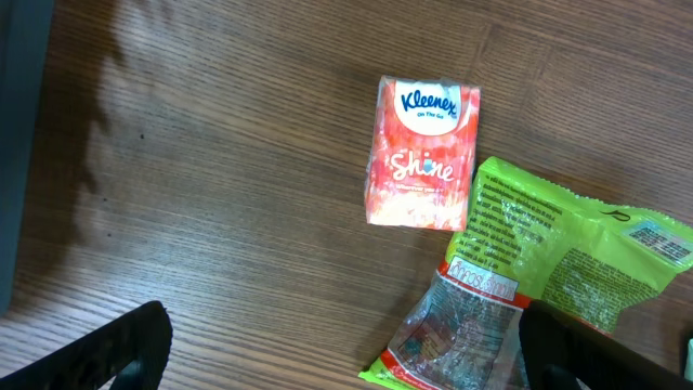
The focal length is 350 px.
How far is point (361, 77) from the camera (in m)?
0.196
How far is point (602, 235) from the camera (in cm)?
20.6
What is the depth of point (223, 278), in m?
0.223
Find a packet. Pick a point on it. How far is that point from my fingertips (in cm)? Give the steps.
Where the fingertips would meet: at (343, 320), depth ≈ 9.5 cm
Packet: at (427, 115), depth ≈ 17.0 cm
Ahead = object depth − fingertip depth = 17.0 − 9.5 = 7.5 cm
Right of the fingertips ≈ 4.0 cm
Down from the fingertips ≈ -7.3 cm
Straight-line distance = √(ahead² + right² + down²) = √(7.5² + 4.0² + (-7.3)²) = 11.2 cm
